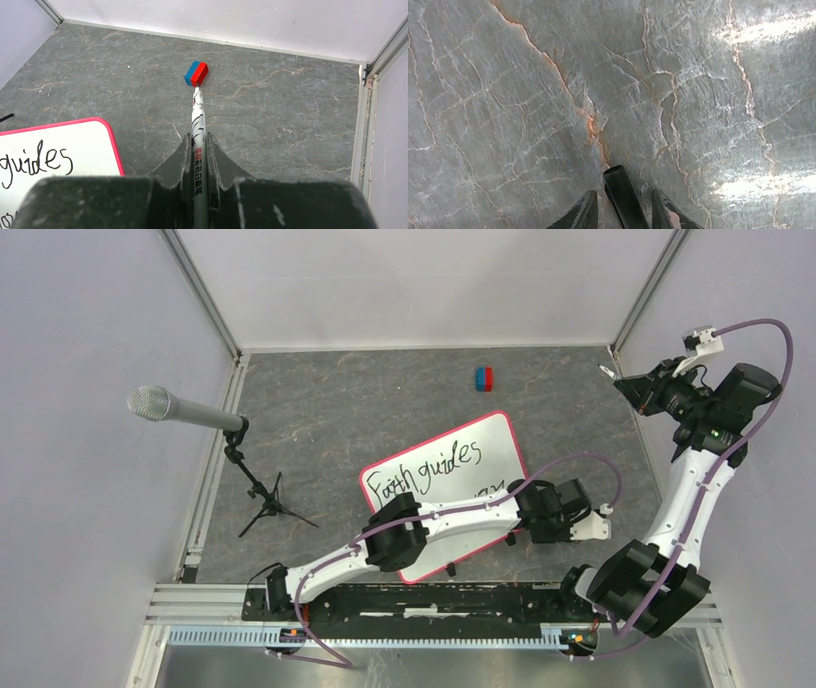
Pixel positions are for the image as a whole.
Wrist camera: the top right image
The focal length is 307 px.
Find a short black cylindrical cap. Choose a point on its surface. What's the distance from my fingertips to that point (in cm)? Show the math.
Where the fingertips would meet: at (623, 196), depth ≈ 14.9 cm
Short black cylindrical cap: at (626, 212), depth ≈ 14.8 cm
Ahead = object depth − fingertip depth = 14.8 − 14.9 = -0.1 cm
Right of the fingertips ≈ 0.1 cm
Down from the fingertips ≈ 0.8 cm
Straight-line distance = √(ahead² + right² + down²) = √((-0.1)² + 0.1² + 0.8²) = 0.8 cm
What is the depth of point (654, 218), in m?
0.132
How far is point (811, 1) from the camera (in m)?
0.119
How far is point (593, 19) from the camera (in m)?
0.132
